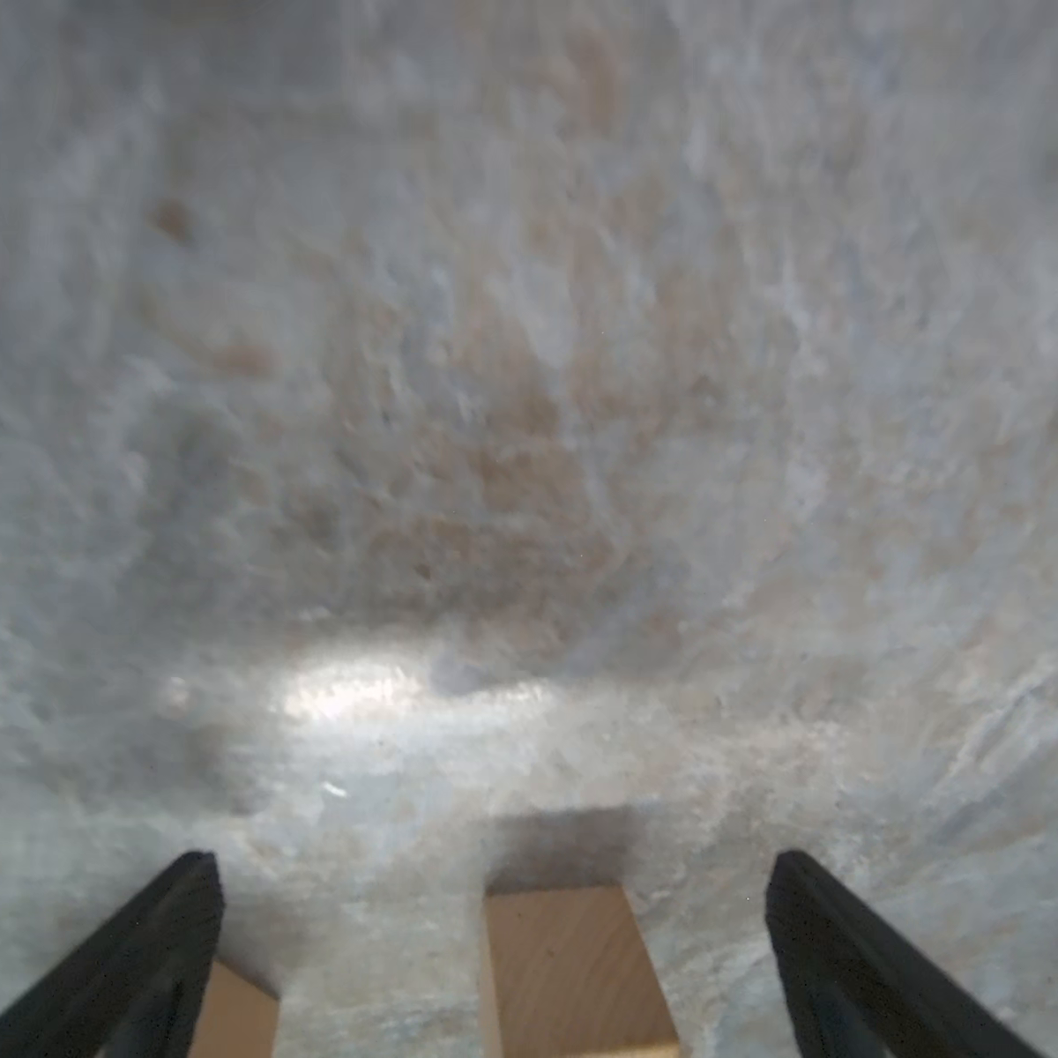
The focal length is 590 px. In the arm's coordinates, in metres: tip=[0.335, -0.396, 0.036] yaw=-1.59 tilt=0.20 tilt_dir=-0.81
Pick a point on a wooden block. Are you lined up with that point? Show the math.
Wooden block: at (571, 994)
Where the gripper would land: (484, 791)
Gap right in the image ≈ 0.014 m
Gap up in the image ≈ -0.027 m
Image right, in the arm's axes = (cos(yaw), sin(yaw)) = (cos(-1.59), sin(-1.59)) = (-0.019, -1.000)
Image up, in the arm's axes = (-sin(yaw), cos(yaw)) = (1.000, -0.019)
Move = gap right · image right + gap up · image up = 0.014 · (-0.019, -1.000) + (-0.027) · (1.000, -0.019) = (-0.027, -0.013) m
Target = tip + move = (0.335, -0.396) + (-0.027, -0.013) = (0.308, -0.409) m
Length of the move = √((-0.027)² + (-0.013)²) = 0.030 m
Lined up (within 0.02 m)? 0.030 ≥ 0.02, so no
